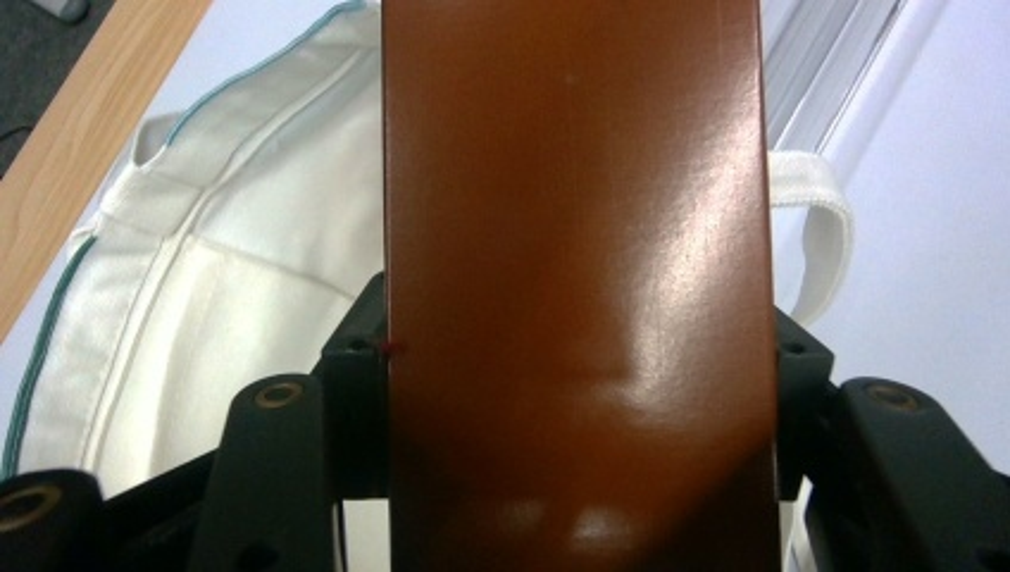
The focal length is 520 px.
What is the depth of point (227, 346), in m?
0.23
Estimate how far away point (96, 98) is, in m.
0.34
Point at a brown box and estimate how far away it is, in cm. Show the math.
Pixel: (572, 275)
Endpoints: (390, 288), (771, 283)
Apparent size = sqrt((771 - 390)^2 + (288 - 283)^2) = 381 px
True size: about 5.5 cm
Depth = focal length * true size / apparent size = 520 * 5.5 / 381 = 7.5 cm
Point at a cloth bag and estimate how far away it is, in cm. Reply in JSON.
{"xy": [201, 296], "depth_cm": 22.5}
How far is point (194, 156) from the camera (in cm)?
19.9
